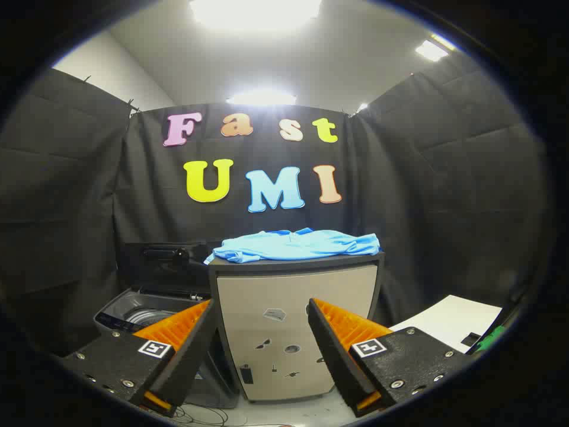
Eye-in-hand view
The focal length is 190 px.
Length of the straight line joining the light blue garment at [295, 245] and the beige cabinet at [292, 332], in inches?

The actual distance between the light blue garment at [295, 245] and the beige cabinet at [292, 332] is close to 9.9 in.

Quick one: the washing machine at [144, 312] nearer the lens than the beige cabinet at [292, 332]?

no

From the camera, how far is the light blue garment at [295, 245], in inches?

The distance between the lens and the light blue garment at [295, 245] is 17.5 in.

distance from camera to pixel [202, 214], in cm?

The camera is separated from pixel [202, 214] by 111.3 cm.

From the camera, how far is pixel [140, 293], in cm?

The camera is separated from pixel [140, 293] by 54.4 cm.

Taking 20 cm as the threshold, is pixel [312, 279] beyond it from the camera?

yes

